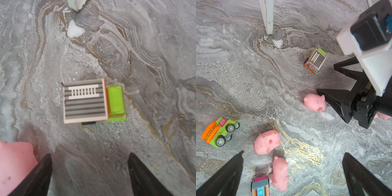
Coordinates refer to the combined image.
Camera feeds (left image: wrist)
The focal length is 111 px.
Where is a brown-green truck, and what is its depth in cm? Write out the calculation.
Position in the image: (85, 100)
Edges: (63, 103), (123, 99)
Apparent size = √((123 - 63)² + (103 - 99)²) = 60 px
Real size ≈ 4.3 cm
Distance from the camera = focal length × real size / apparent size = 111 × 4.3 / 60 = 8.0 cm
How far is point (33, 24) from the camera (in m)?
0.128
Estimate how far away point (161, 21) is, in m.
0.123
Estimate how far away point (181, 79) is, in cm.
11.0
